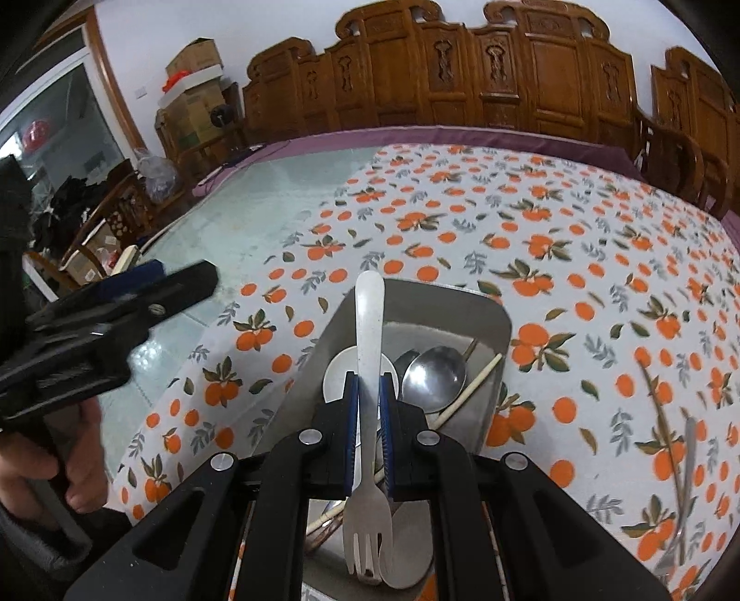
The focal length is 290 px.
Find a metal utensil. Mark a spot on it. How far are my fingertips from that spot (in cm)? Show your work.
Where the fingertips would meet: at (370, 390), depth ~ 12.9 cm
Metal utensil: at (433, 383), depth ~ 18.5 cm
Forward = object depth - fingertip depth = 18.5 - 12.9 = 5.6 cm
Right of the fingertips ~ 4.3 cm
Down from the fingertips ~ 1.1 cm
Straight-line distance = sqrt(forward**2 + right**2 + down**2) = sqrt(5.6**2 + 4.3**2 + 1.1**2) = 7.1 cm
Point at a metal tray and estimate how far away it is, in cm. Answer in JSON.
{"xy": [425, 315], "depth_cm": 22.9}
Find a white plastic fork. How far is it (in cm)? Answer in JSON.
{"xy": [366, 510], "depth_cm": 10.9}
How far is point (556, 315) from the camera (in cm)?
21.8
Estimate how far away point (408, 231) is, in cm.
33.9
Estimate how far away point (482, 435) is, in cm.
16.7
